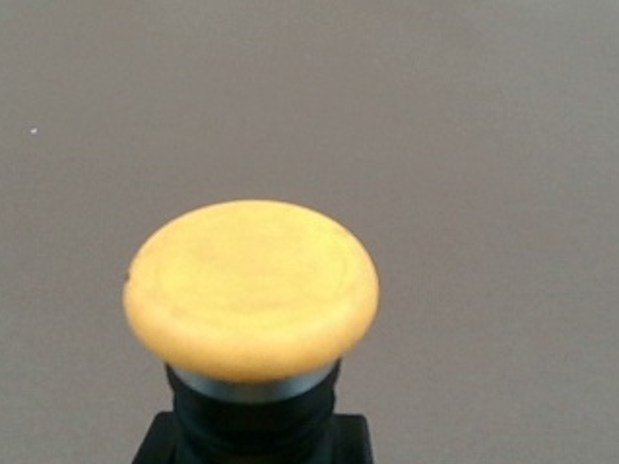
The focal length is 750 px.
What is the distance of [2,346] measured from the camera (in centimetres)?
19.9

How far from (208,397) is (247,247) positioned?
0.073 feet

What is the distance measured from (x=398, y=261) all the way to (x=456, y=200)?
39 millimetres

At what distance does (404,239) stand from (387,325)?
38mm

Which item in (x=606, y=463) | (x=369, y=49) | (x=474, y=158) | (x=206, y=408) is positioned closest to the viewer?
(x=206, y=408)

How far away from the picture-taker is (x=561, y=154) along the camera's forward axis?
280mm

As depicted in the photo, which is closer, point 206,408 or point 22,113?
point 206,408

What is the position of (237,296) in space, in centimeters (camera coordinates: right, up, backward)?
(-1.0, -0.9, -10.4)

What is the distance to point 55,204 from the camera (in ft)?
0.809

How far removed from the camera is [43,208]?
0.805 ft

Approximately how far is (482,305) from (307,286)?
0.122 metres

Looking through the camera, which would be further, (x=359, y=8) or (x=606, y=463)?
(x=359, y=8)

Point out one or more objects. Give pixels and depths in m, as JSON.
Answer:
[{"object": "button", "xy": [251, 294], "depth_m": 0.104}]

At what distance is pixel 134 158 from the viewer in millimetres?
269

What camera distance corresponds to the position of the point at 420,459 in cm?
17.6

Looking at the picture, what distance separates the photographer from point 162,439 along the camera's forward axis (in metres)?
0.137

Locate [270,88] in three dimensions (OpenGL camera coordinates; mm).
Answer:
(-16, 60, -311)

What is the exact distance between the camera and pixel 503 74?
327mm
